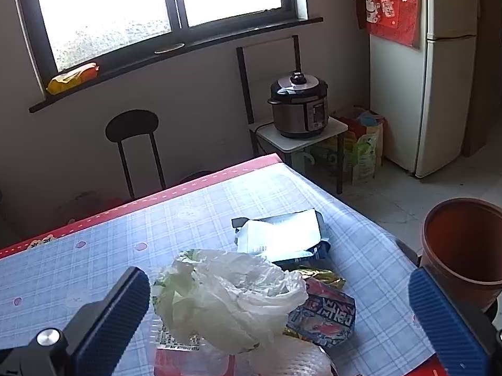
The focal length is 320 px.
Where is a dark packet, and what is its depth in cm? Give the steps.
Pixel: (280, 234)
Edge pixels: (236, 246), (325, 236)
Span in pixels = √((325 - 236)² + (246 - 236)²) = 90 px
Real span ≈ 16.0 cm
Depth = focal length · real span / span in pixels = 320 · 16.0 / 90 = 56.9 cm
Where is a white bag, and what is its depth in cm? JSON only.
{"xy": [228, 295], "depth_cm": 33.8}
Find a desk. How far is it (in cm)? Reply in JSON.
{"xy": [81, 264], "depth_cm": 60.9}
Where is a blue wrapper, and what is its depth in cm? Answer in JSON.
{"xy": [325, 316], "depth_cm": 44.3}
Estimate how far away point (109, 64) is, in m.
1.314
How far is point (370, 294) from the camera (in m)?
0.489
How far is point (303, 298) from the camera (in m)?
0.389
